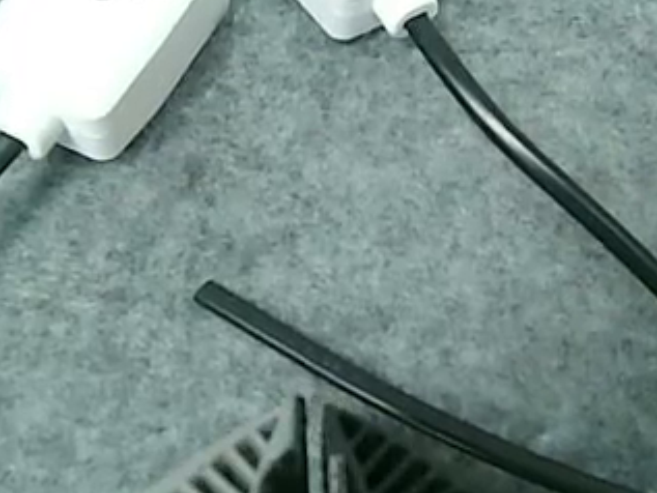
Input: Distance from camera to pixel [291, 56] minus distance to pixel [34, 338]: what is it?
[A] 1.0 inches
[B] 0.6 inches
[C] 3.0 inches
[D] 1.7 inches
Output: A
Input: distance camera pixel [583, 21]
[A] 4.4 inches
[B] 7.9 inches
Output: B
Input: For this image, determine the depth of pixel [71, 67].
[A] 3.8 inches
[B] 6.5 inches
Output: B
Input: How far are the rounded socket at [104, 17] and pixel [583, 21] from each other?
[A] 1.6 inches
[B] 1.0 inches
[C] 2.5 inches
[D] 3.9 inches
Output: D
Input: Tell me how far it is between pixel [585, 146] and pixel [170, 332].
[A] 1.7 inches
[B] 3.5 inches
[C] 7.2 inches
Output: B
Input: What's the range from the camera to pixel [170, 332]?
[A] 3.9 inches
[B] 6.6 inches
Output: B
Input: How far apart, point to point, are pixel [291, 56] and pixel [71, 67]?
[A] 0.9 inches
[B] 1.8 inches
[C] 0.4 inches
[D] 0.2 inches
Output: B
